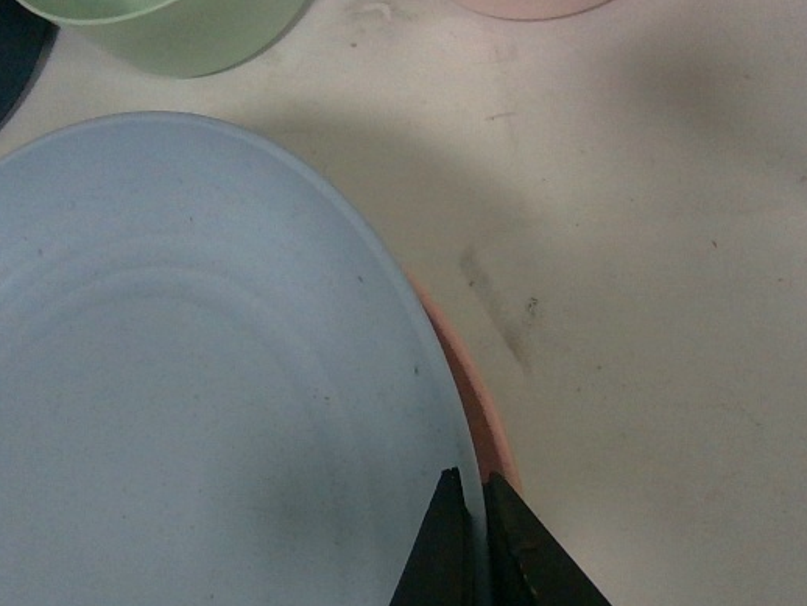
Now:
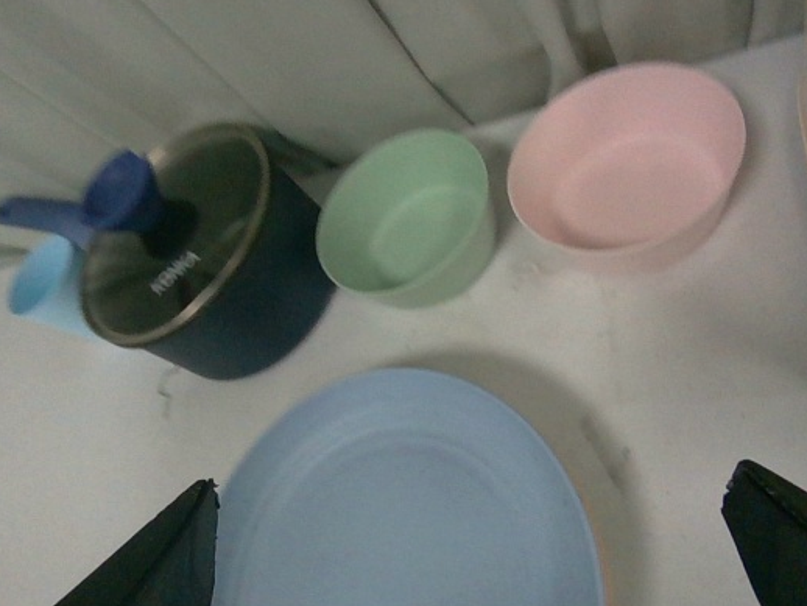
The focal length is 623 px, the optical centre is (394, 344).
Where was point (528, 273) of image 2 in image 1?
[375, 18]
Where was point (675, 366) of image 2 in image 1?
[610, 168]
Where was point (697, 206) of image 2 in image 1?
out of view
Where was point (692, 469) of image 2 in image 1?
[636, 329]
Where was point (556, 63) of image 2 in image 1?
out of view
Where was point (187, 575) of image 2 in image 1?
on the gripper
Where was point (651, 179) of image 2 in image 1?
out of view
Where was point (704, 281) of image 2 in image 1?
[656, 33]
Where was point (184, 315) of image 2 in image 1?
out of view
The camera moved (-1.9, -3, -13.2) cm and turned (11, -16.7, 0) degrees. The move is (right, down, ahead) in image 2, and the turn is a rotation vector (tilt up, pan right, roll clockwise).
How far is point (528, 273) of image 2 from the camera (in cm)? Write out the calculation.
Match in image 1: (375, 18)
Lens distortion: small
Without the rotation = (375, 18) rotated by (-11, 16.7, 0) degrees = (555, 151)
Disparity in y = 151 - 273 = -122 px
Pixels from centre = 151 - 344 = -193 px
Depth = (focal length * move down - pixels from centre * move ahead) / disparity = (623 * (-3) - (-193) * (-13.2)) / (-122) = (-1869 - 2547.6) / (-122) = -4416.6 / (-122) = 36.2 cm
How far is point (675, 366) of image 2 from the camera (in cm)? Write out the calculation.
Match in image 1: (610, 168)
Lens distortion: small
Without the rotation = (610, 168) rotated by (-11, 16.7, 0) degrees = (830, 275)
Disparity in x = 830 - 675 = 155 px
Pixels from centre = 830 - 394 = 436 px
Depth = (focal length * move right - pixels from centre * move ahead) / disparity = (623 * (-1.9) - 436 * (-13.2)) / 155 = (-1183.7 - (-5755.2)) / 155 = 4571.5 / 155 = 29.5 cm
